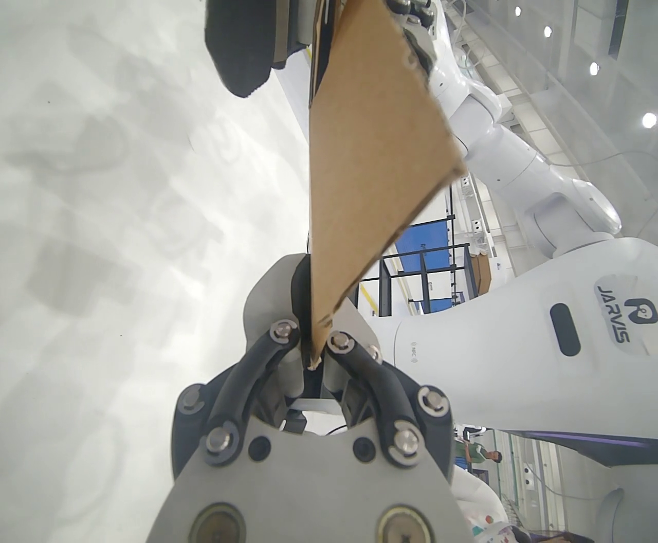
the spot at column 525, row 155 depth value: 37 cm
the spot at column 518, row 87 depth value: 433 cm
the spot at column 261, row 228 depth value: 41 cm
the spot at column 267, row 163 depth value: 45 cm
the spot at column 54, row 117 depth value: 17 cm
the spot at column 52, row 416 depth value: 15 cm
